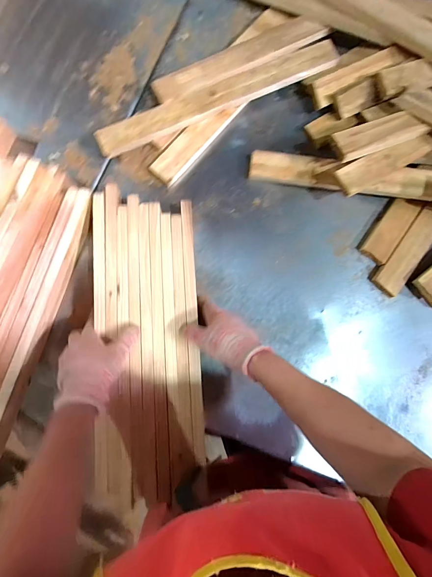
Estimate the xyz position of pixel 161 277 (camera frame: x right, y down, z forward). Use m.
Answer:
(-0.095, -0.018, 0.540)

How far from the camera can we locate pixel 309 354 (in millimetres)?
592

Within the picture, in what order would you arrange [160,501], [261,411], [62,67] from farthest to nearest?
[62,67]
[261,411]
[160,501]

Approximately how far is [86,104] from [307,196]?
490 millimetres

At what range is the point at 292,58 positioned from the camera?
632 mm

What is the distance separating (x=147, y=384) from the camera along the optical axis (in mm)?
513

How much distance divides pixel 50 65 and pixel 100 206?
0.358 m

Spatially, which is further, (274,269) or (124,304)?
(274,269)

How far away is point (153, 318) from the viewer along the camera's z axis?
0.530 metres

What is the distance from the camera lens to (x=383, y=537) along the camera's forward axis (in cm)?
23.0

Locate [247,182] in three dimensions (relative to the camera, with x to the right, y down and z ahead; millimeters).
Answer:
(62, -212, 620)

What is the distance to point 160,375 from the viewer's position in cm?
51.5

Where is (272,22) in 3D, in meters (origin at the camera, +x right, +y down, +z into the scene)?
(0.120, -0.562, 0.660)

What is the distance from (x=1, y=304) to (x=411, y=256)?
0.748m

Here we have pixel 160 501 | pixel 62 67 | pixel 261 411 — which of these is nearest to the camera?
pixel 160 501

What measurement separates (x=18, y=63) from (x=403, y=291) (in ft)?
2.991

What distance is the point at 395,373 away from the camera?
591 mm

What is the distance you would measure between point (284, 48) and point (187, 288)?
0.532m

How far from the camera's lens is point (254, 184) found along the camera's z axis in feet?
2.031

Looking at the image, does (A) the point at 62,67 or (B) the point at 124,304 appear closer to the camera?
(B) the point at 124,304

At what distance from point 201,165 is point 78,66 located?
0.338 m

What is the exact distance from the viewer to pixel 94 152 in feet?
2.058

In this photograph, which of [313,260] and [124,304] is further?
[313,260]
